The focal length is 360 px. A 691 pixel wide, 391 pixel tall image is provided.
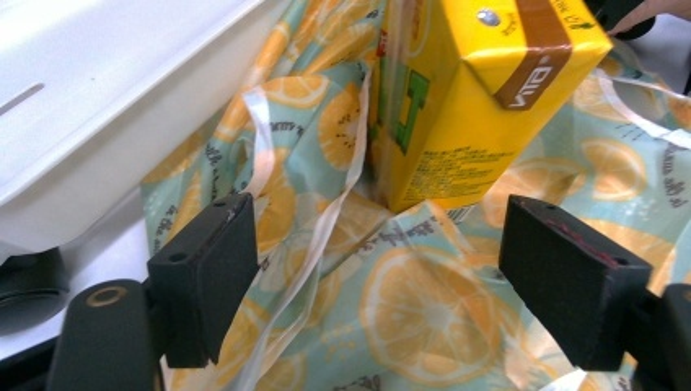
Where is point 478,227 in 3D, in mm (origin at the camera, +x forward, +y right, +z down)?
(189, 71, 17)

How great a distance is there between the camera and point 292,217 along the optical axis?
0.181 meters

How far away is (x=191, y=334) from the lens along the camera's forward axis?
0.071 meters

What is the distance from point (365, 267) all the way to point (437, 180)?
5.0cm

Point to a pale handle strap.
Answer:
(315, 245)

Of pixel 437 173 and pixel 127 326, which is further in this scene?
pixel 437 173

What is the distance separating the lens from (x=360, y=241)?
168 mm

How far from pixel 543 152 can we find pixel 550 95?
0.093 m

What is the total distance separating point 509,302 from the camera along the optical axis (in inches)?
5.79

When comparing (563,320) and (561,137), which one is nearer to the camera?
(563,320)

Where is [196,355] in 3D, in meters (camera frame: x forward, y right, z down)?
(0.073, -0.031, 0.033)

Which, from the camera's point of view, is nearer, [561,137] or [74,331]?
[74,331]

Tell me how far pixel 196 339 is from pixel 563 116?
202mm

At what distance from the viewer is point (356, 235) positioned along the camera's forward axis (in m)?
0.171

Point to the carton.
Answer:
(465, 105)

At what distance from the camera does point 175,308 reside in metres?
0.070

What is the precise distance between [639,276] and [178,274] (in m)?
0.089

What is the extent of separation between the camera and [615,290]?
0.069 m

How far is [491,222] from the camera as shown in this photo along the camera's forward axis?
7.47 inches
